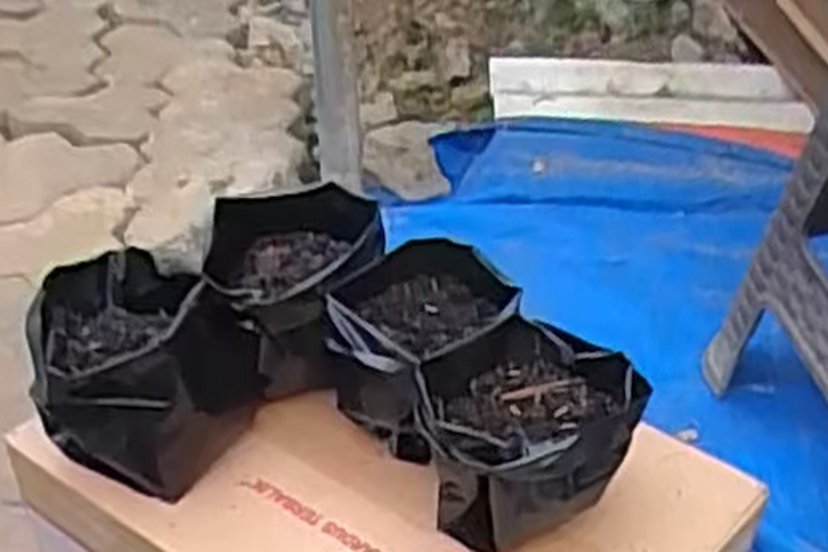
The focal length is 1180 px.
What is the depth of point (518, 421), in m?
0.598
